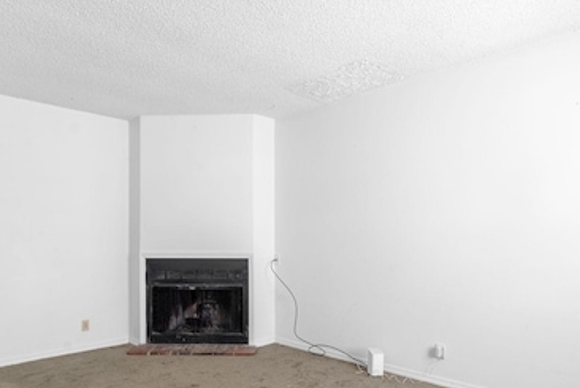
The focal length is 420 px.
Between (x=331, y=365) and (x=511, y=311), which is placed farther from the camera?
(x=331, y=365)

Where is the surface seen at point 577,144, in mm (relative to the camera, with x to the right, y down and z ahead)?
(1770, -289, 2722)

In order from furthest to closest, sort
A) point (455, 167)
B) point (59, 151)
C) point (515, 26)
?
point (59, 151)
point (455, 167)
point (515, 26)

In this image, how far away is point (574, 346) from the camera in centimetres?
261

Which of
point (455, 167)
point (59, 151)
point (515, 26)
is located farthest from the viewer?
point (59, 151)

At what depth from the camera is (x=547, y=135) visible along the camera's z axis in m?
2.85

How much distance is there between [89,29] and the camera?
2.64m

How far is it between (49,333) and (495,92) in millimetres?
4262

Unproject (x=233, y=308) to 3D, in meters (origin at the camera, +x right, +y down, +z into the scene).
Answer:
(-0.58, 1.18, 4.23)

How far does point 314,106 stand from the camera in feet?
13.9

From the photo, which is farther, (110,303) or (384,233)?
(110,303)

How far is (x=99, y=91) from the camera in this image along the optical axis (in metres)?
3.70

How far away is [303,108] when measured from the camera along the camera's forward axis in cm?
427

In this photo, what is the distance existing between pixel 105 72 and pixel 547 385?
12.5 feet

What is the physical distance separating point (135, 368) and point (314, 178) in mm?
2393

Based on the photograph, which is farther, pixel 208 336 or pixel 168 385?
pixel 208 336

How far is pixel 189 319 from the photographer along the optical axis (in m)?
4.22

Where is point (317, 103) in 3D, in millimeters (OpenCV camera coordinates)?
(254, -837, 4143)

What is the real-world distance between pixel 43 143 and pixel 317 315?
3.08 m

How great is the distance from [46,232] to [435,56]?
365 cm

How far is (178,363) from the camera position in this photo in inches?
143

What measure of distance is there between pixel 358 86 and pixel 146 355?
10.2 ft

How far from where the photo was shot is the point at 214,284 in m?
4.19
